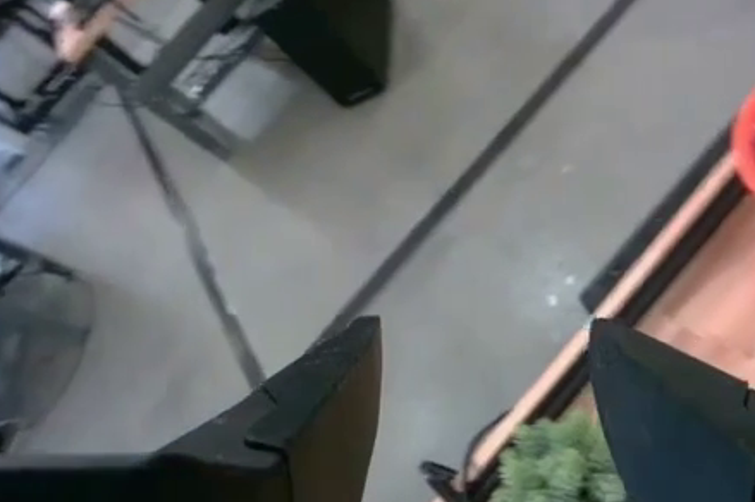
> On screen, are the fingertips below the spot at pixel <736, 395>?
No.
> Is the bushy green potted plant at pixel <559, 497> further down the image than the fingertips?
Yes.
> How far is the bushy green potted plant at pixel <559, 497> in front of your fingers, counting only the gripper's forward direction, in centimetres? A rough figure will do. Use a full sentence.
Along the gripper's pointing direction, the bushy green potted plant at pixel <559, 497> lies ahead of the fingertips by 21 centimetres.
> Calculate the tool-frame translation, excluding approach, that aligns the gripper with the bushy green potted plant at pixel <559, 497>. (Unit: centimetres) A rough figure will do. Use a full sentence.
Aligning the claw with the bushy green potted plant at pixel <559, 497> in the gripper's frame takes 8 centimetres right and 25 centimetres down.
